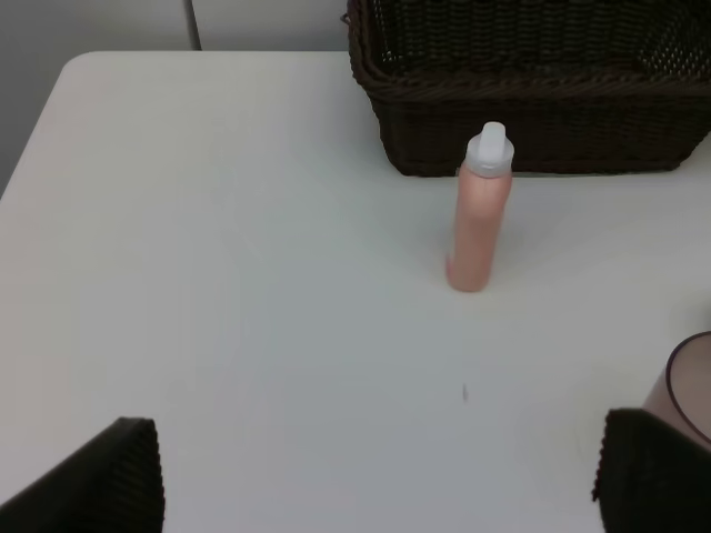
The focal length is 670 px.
- What distance along the pointing axis separates the jaws from the dark basket at pixel (533, 89) in m? Number only.
= 0.368
- Fingertips to the pink bottle at pixel (481, 210), what's the distance in m? Number only.
= 0.298
- Does the end effector need a leftward or rightward shift to align with the dark basket at pixel (533, 89)?
= right
- Find how much the dark basket at pixel (533, 89) is above or below the end effector axis, per the wrist camera. Measure in m. Number only. Positive means up.
= 0.009
